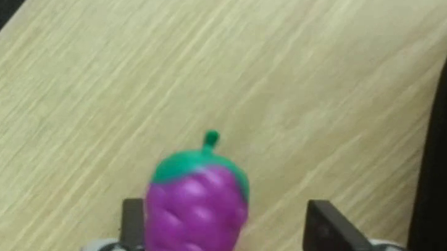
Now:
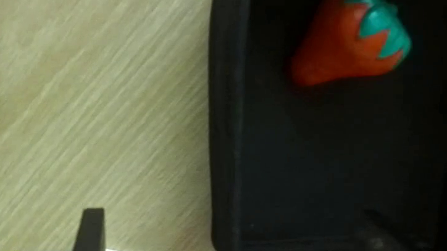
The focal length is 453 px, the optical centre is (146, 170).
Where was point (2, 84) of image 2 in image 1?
[256, 168]
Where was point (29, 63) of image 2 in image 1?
[291, 148]
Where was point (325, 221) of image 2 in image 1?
out of view
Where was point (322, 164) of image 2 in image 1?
out of view
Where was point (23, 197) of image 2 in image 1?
out of view
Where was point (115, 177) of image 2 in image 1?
out of view
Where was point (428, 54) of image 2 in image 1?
out of view
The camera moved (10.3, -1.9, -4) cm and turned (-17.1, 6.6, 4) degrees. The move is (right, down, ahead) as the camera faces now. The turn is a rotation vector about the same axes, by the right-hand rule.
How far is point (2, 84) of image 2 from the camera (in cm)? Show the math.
Same point in image 1: (256, 168)
Lens distortion: small
Corrected for the turn = (256, 168) rotated by (17.1, -6.6, -4) degrees = (200, 24)
Shift in x = 200 - 2 = 198 px
Pixels from centre = 200 - 146 = 54 px
Depth = (focal length × move right - pixels from centre × move ahead) / shift = (453 × 10.3 - 54 × (-4)) / 198 = (4665.9 - (-216)) / 198 = 4881.9 / 198 = 24.7 cm
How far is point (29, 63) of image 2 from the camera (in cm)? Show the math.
Same point in image 1: (291, 148)
Lens distortion: small
Corrected for the turn = (291, 148) rotated by (17.1, -6.6, -4) degrees = (236, 0)
Shift in x = 236 - 29 = 207 px
Pixels from centre = 236 - 146 = 90 px
Depth = (focal length × move right - pixels from centre × move ahead) / shift = (453 × 10.3 - 90 × (-4)) / 207 = (4665.9 - (-360)) / 207 = 5025.9 / 207 = 24.3 cm
